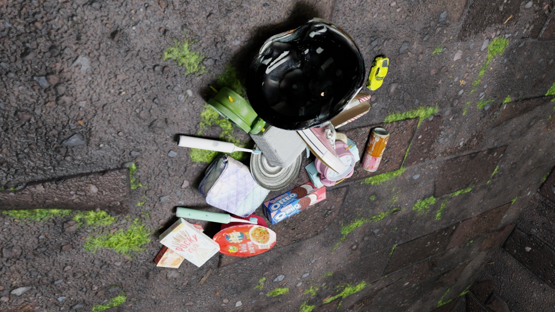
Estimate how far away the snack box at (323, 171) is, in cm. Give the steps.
Endpoints: (312, 182), (356, 147)
Real size ≈ 18.0 cm
Apparent size = √((356 - 312)² + (182 - 147)²) = 56 px
Focal length ≈ 400 px
Depth = focal length × real size / apparent size = 400 × 18.0 / 56 = 128.6 cm
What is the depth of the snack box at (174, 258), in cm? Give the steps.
Endpoints: (193, 223), (163, 267)
Real size ≈ 15.3 cm
Apparent size = √((193 - 163)² + (267 - 223)²) = 53 px
Depth = focal length × real size / apparent size = 400 × 15.3 / 53 = 115.5 cm
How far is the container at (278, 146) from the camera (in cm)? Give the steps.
Endpoints: (268, 125), (294, 161)
Real size ≈ 11.4 cm
Apparent size = √((294 - 268)² + (161 - 125)²) = 44 px
Depth = focal length × real size / apparent size = 400 × 11.4 / 44 = 103.6 cm
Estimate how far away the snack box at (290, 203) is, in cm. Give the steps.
Endpoints: (264, 215), (324, 186)
Real size ≈ 21.4 cm
Apparent size = √((324 - 264)² + (215 - 186)²) = 67 px
Depth = focal length × real size / apparent size = 400 × 21.4 / 67 = 127.8 cm
